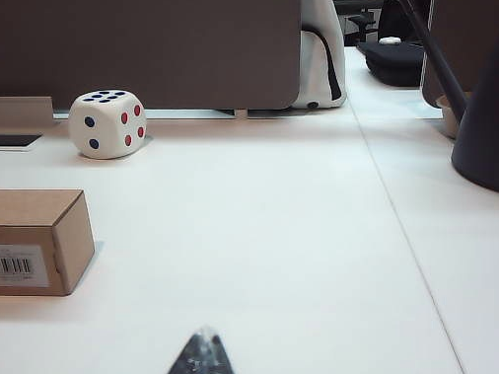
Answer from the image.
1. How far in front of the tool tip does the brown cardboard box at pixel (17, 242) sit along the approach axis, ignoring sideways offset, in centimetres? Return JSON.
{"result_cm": 20.3}
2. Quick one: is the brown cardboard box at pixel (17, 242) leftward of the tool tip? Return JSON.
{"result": true}
